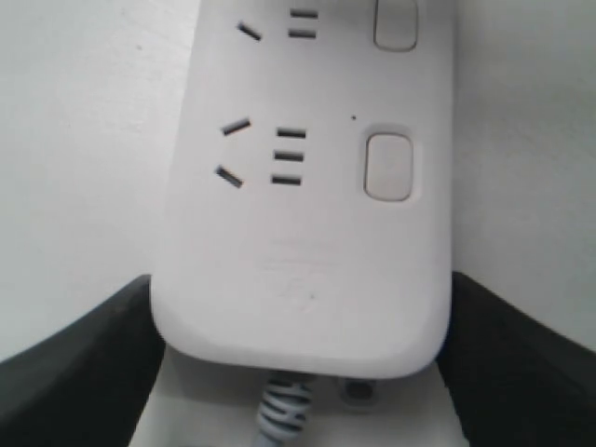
[INFO] closest to lens, pixel (87, 229) or pixel (196, 384): pixel (196, 384)
[INFO] camera depth of the power strip at pixel (298, 215) (inches): 4
[INFO] depth to pixel (367, 147) (inches): 5
[INFO] foreground pick, pixel (78, 53) vs pixel (349, 242): pixel (349, 242)
[INFO] distance camera to pixel (363, 321) (inches): 4
[INFO] pixel (196, 155) depth value (inches): 5
